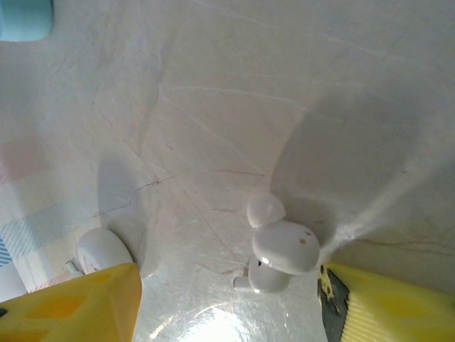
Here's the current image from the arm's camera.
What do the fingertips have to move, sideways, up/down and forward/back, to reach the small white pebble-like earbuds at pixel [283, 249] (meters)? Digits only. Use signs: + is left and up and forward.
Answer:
-0.017, 0.012, 0.000
